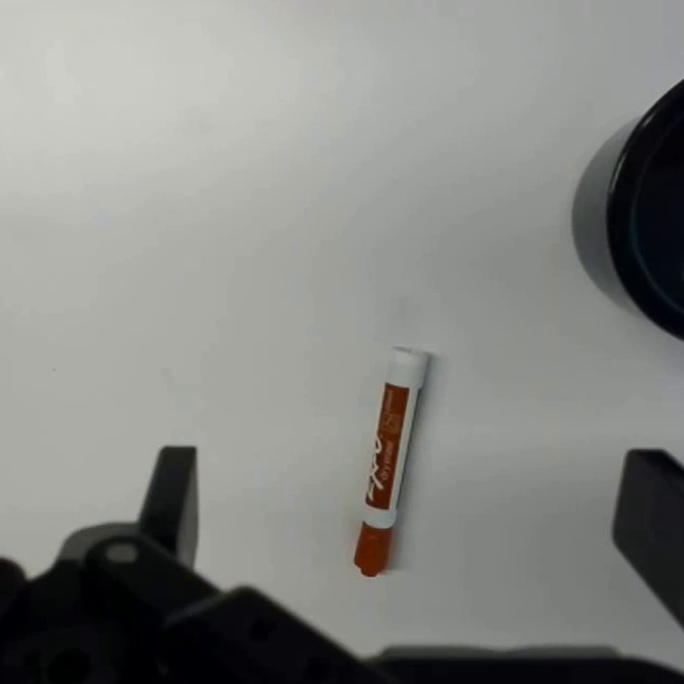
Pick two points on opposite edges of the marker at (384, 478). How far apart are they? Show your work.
Real span ≈ 12.0 cm
Edge pixels: (365, 575), (411, 350)
Apparent span = √((411 − 365)² + (575 − 350)²) = 230 px
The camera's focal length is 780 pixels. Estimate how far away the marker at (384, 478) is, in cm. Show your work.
Depth = focal length × real span / apparent span = 780 × 12.0 / 230 = 40.7 cm
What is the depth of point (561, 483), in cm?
39.2
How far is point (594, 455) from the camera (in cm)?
38.6
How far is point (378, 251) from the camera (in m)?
0.390
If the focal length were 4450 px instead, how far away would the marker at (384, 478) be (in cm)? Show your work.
Depth = focal length × real span / apparent span = 4450 × 12.0 / 230 = 232.2 cm
